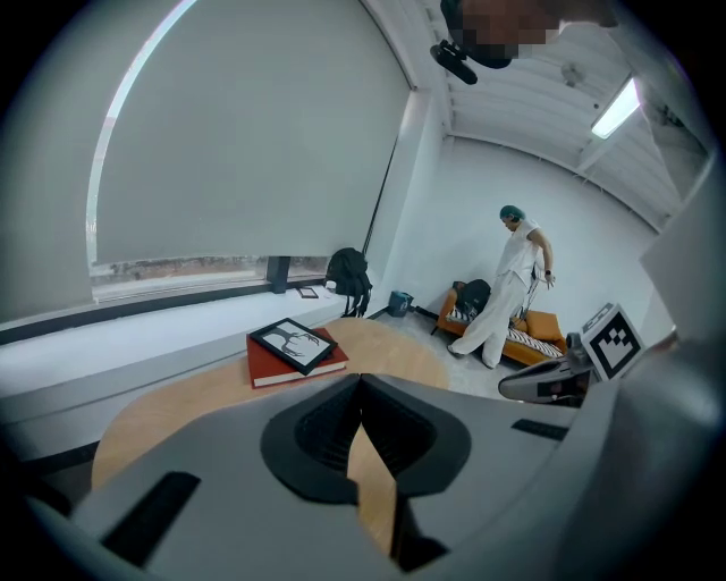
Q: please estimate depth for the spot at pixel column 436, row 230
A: 2.1 m
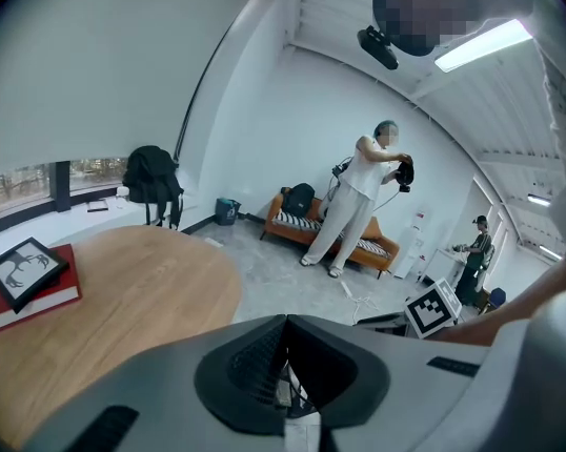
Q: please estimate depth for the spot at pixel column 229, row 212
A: 1.8 m
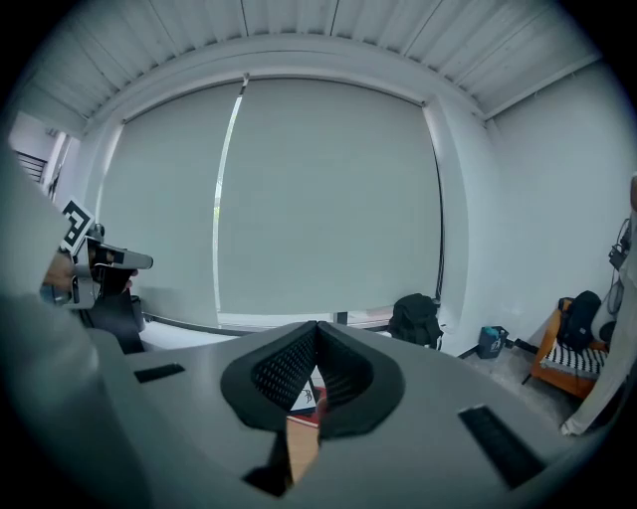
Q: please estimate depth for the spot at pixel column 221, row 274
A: 0.8 m
